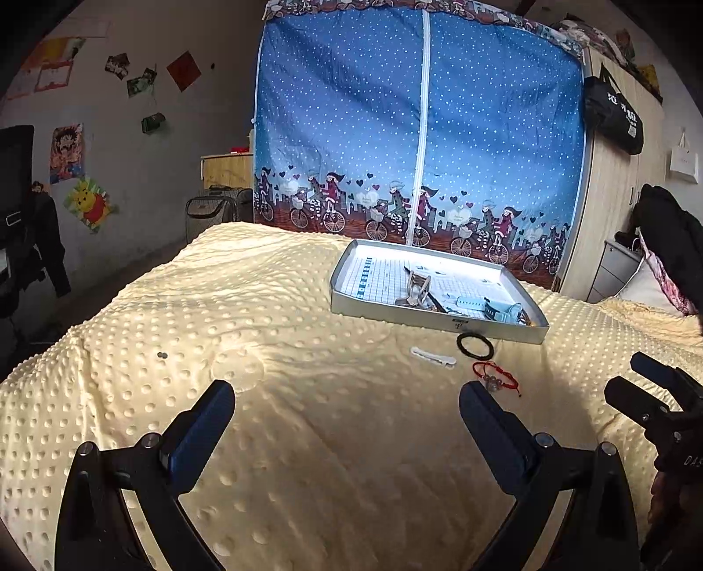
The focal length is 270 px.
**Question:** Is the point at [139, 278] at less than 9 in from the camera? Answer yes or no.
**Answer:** no

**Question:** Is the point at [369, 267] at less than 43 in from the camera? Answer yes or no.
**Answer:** yes

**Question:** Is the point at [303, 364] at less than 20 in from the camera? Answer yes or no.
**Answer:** yes

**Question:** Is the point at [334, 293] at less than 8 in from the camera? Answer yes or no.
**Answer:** no

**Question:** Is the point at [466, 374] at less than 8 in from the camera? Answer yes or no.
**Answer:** no

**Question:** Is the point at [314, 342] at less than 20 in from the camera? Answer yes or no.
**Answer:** yes

